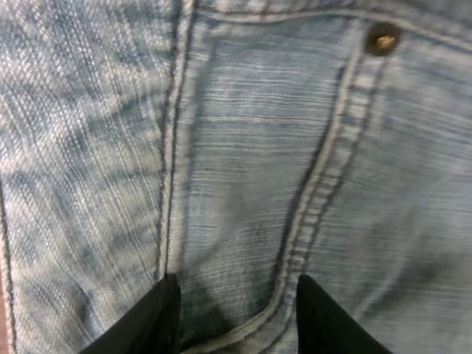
Your fingertips get to the metal rivet near 383,35 if you move the hand 6.2 cm right, 6.7 cm up and 7.8 cm forward.
